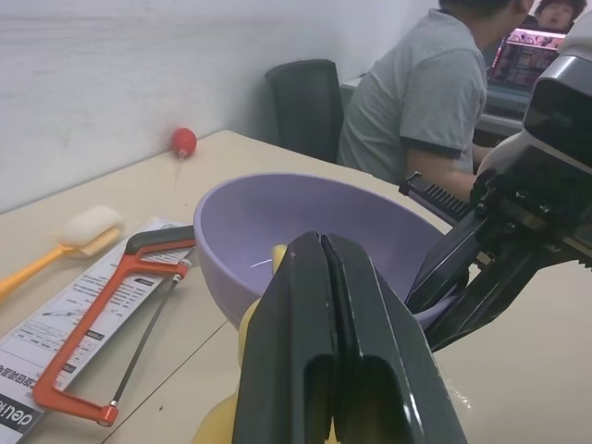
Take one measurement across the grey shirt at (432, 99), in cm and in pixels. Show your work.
Real size ≈ 29.0 cm
Edges: (358, 86), (482, 109)
Size in the image = √((482 - 358)² + (109 - 86)²) = 126 px
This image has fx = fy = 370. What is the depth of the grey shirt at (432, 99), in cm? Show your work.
Depth = focal length × real size / size in the image = 370 × 29.0 / 126 = 85.2 cm
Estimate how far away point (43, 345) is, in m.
0.317
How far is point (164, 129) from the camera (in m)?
0.740
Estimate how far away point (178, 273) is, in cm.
40.1
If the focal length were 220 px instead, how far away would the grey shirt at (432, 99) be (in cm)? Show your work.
Depth = focal length × real size / size in the image = 220 × 29.0 / 126 = 50.6 cm
